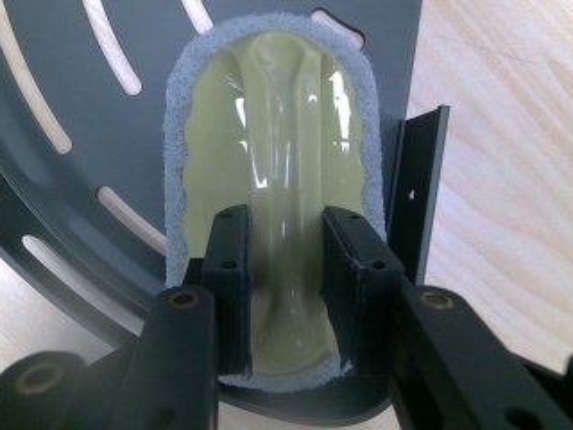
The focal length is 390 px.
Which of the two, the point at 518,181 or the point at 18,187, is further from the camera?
the point at 518,181

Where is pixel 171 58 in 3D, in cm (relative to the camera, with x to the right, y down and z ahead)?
(-5.0, -6.8, 16.4)

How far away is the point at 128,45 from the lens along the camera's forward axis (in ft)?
0.531

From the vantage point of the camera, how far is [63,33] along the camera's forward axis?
6.23 inches

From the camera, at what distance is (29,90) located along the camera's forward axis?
0.159 m

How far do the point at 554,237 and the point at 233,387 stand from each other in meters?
0.161

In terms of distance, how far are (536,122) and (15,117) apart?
0.757 ft

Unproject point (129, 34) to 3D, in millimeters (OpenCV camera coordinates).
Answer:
(-68, -78, 161)

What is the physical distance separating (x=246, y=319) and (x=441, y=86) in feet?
0.482

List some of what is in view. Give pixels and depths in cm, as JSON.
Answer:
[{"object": "oval sponge", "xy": [282, 206], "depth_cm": 10.1}, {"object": "dark metal slotted tray", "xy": [43, 124], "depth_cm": 16.1}]

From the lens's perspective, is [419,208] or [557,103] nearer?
[419,208]

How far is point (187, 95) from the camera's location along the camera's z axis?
11.8cm

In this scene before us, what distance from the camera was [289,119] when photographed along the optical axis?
0.100 meters

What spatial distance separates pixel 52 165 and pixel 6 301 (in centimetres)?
6.8

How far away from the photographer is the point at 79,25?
0.521 feet

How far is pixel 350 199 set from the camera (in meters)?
0.126

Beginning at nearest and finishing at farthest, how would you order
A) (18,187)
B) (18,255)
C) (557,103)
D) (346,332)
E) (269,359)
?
(346,332)
(269,359)
(18,255)
(18,187)
(557,103)

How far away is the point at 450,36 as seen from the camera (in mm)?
174
